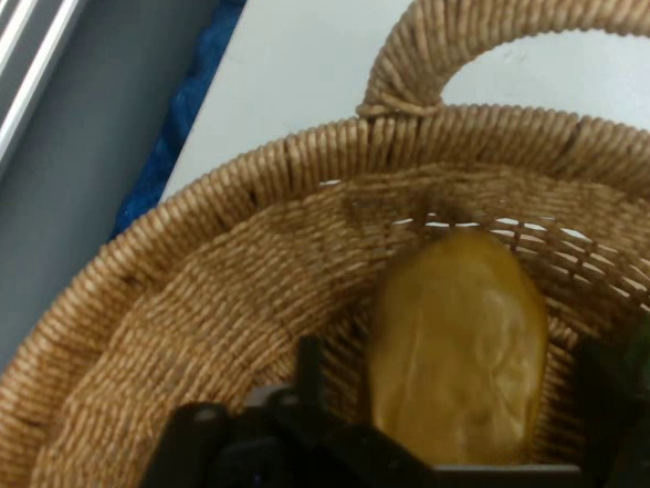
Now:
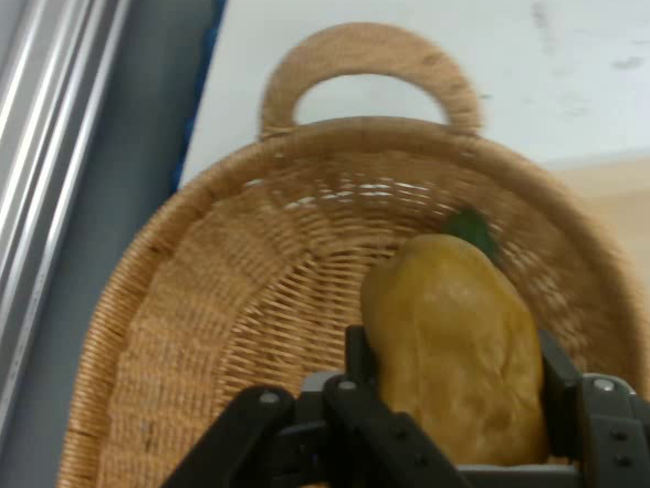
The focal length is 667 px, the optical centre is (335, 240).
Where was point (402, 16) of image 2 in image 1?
out of view
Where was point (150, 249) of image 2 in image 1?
[123, 280]
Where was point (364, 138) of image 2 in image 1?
[555, 153]
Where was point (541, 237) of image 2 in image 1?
out of view
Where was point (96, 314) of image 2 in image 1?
[1, 391]
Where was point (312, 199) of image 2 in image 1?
[411, 224]
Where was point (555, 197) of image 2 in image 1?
out of view
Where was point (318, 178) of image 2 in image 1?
[436, 196]
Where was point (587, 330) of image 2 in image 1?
out of view
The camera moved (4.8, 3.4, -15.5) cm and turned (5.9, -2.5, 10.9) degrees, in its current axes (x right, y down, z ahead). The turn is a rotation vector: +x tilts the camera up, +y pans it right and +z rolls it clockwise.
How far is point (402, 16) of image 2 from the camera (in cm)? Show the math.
In image 1: out of view, so can't triangulate
Depth by eye ≈ 43.4 cm
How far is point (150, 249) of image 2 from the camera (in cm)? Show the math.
In image 1: (123, 280)
Lens distortion: small
Without the rotation = (123, 280) rotated by (-5.9, 2.5, -10.9) degrees = (170, 385)
Parallax in y = 385 − 249 = 136 px
Pixels from centre = 385 − 240 = 145 px
Depth = (focal length × move down − pixels from centre × move ahead) ÷ parallax = (667 × 3.4 − 145 × (-15.5)) ÷ 136 = (2267.8 − (-2247.5)) ÷ 136 = 4515.3 ÷ 136 = 33.2 cm
